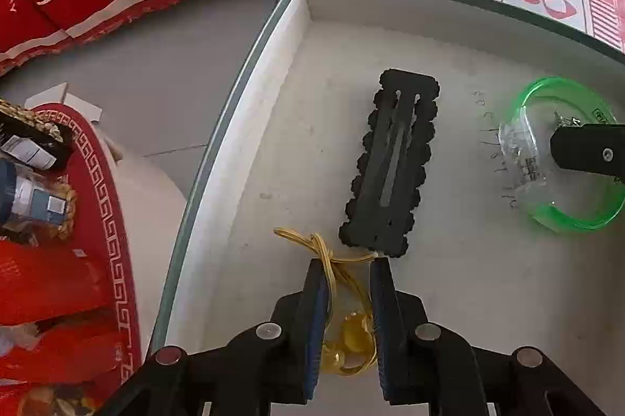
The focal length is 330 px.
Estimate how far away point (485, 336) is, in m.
0.119
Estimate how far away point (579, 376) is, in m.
0.109
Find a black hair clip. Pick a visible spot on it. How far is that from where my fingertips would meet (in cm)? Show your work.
Where the fingertips would meet: pixel (350, 269), depth ≈ 13.1 cm
Black hair clip: pixel (393, 164), depth ≈ 13.5 cm
Forward = object depth − fingertip depth = 13.5 − 13.1 = 0.4 cm
Right of the fingertips ≈ 1.8 cm
Down from the fingertips ≈ -4.3 cm
Total distance = √(forward² + right² + down²) = √(0.4² + 1.8² + (-4.3)²) = 4.7 cm
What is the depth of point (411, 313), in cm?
8.3
